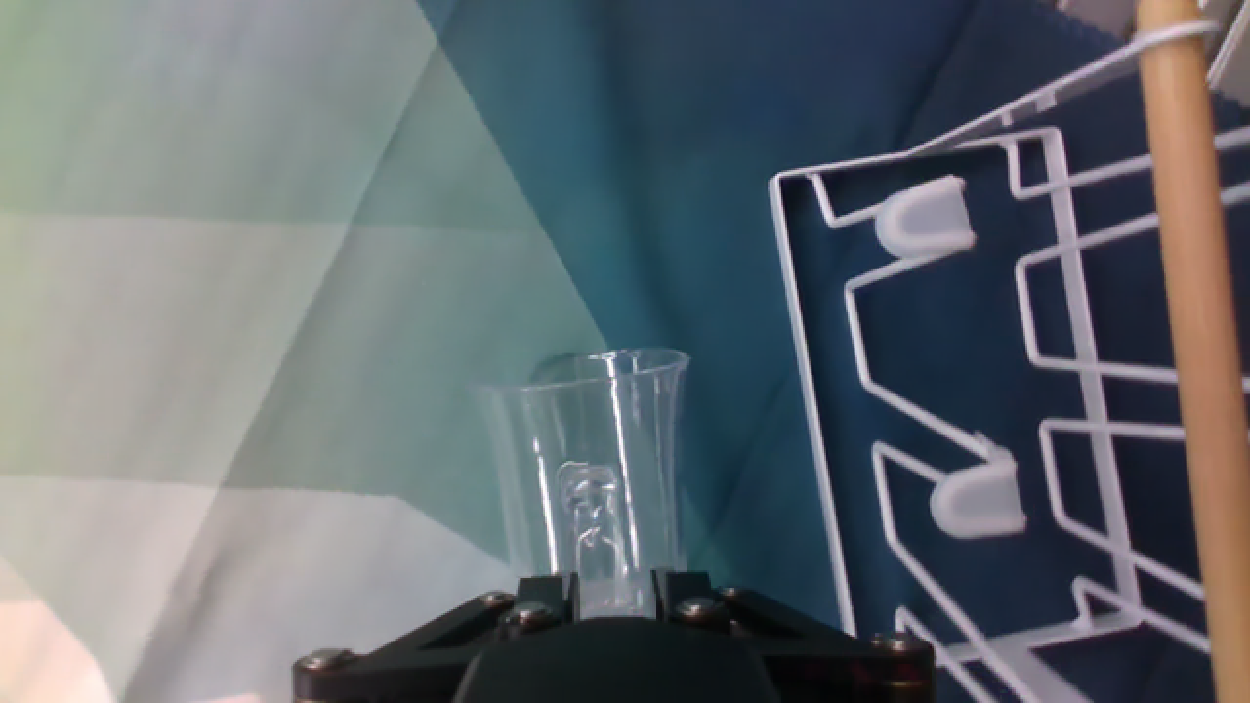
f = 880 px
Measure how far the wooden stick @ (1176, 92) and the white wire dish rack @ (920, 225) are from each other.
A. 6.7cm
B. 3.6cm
A.
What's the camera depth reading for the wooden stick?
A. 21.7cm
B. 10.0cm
A.
